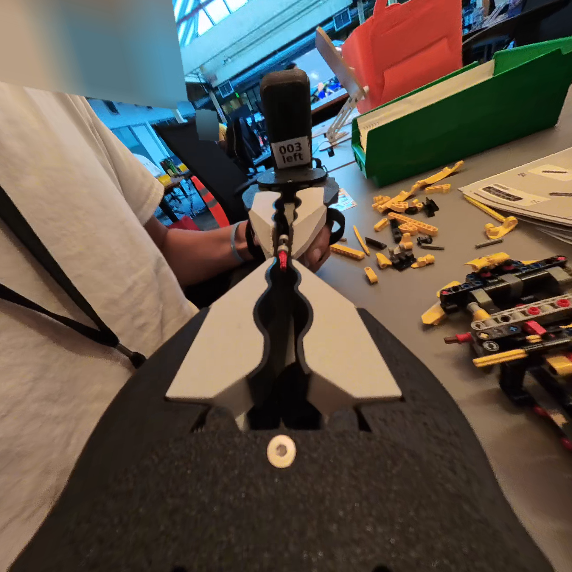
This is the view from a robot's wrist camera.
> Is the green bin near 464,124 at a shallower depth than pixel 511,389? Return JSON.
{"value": false}
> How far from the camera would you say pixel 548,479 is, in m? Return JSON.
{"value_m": 0.117}
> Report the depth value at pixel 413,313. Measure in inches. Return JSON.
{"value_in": 8.6}
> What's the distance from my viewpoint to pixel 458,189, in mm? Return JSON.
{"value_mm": 343}
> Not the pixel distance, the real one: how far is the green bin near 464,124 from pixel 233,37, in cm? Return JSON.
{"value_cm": 662.3}
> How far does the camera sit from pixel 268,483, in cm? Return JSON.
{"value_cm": 4.5}
